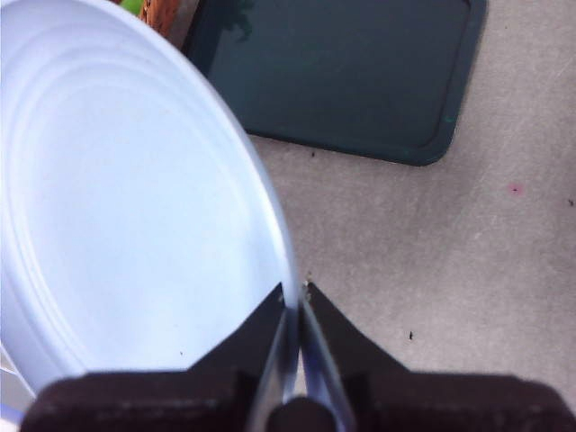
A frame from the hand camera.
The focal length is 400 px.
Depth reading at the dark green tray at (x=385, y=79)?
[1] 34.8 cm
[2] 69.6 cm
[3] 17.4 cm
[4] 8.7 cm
[1]
